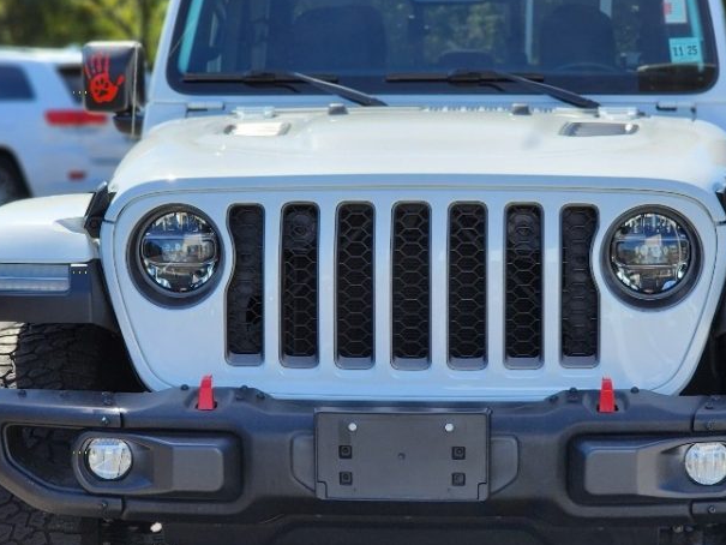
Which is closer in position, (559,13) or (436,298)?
(436,298)

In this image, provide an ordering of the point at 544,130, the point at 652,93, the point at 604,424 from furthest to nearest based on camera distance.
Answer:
the point at 652,93
the point at 544,130
the point at 604,424

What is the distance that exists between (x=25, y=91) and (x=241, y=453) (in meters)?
13.2

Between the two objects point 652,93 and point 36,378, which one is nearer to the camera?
point 36,378

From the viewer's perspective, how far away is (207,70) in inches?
225

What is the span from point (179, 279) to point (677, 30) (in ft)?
7.49

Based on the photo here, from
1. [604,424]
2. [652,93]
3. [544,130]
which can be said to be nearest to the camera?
[604,424]

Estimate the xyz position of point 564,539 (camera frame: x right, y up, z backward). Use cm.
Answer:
(48, -64, -412)

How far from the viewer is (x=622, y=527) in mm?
4040

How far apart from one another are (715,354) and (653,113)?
1.18m

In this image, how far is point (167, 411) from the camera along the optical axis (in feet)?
13.0

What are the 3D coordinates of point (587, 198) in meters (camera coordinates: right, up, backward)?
(0.52, 0.17, -4.03)

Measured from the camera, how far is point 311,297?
411 centimetres

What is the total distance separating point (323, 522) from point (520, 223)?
2.79 ft

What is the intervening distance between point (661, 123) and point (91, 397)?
2.00 metres

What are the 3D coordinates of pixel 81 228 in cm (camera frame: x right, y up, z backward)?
(-71, 11, -436)

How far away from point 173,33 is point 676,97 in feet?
5.51

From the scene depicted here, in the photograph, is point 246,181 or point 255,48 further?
point 255,48

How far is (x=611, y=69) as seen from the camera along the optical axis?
5.58 meters

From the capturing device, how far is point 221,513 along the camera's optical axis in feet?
13.1

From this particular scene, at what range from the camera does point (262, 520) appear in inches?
160

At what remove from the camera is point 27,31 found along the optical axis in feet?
148

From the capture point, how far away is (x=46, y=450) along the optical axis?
13.7 ft
